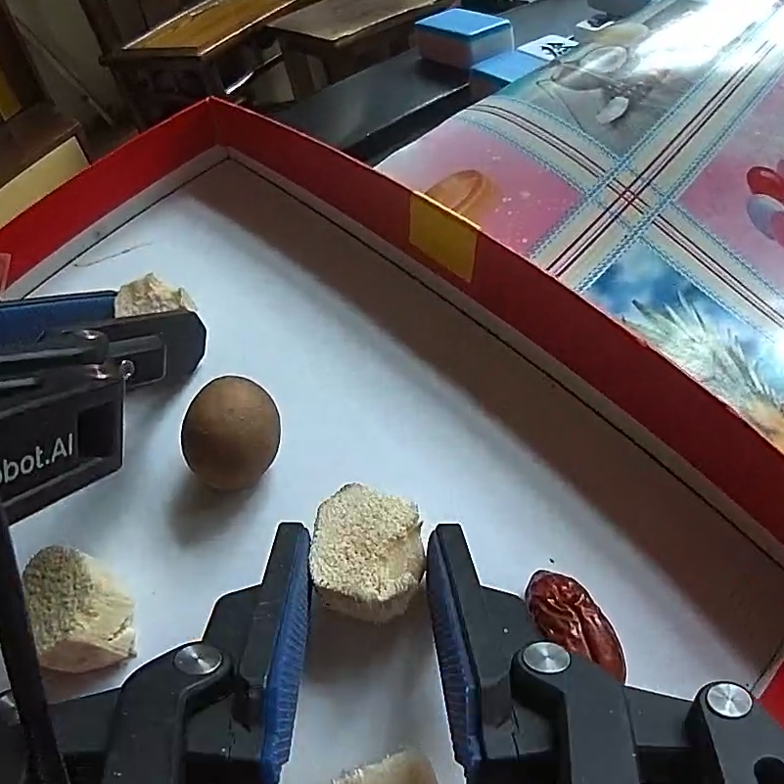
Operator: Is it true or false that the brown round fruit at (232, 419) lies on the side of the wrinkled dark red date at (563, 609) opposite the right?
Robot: True
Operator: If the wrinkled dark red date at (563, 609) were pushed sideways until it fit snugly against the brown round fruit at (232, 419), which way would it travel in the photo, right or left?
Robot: Left
